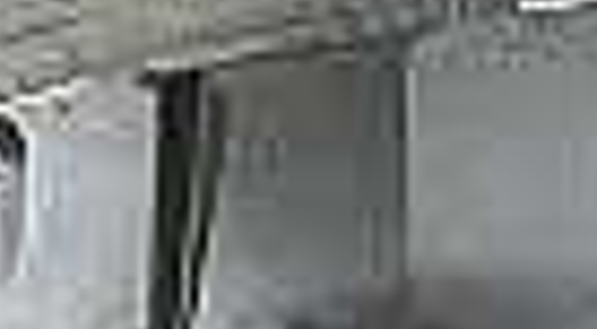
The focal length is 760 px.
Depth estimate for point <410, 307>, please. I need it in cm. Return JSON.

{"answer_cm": 46.1}

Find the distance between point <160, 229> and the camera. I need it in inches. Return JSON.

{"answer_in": 21.4}

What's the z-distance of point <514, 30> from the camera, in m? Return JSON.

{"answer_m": 0.433}

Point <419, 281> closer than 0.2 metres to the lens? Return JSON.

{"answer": false}

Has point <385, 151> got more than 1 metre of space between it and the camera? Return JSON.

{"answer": false}

